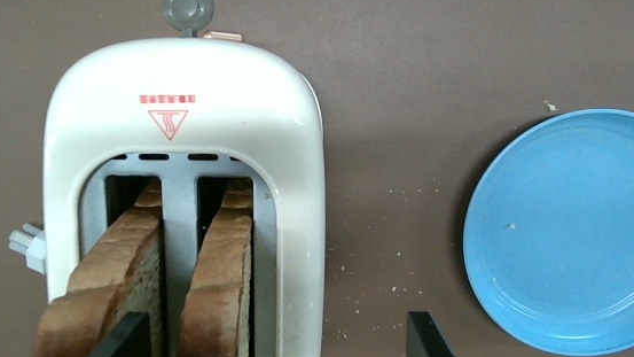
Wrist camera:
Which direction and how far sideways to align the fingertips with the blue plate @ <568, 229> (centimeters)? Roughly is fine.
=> 22 right
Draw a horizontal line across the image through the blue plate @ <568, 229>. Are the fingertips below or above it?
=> below
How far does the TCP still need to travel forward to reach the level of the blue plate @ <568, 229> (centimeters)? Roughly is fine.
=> 20
